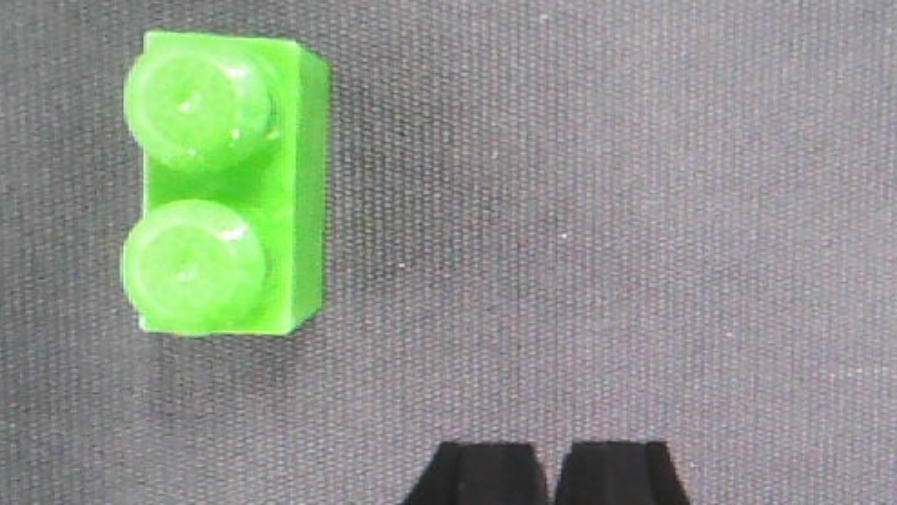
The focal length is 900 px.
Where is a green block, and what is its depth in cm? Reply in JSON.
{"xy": [224, 109], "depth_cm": 17.5}
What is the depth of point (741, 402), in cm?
23.5
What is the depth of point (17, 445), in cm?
22.4
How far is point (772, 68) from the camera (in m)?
0.226
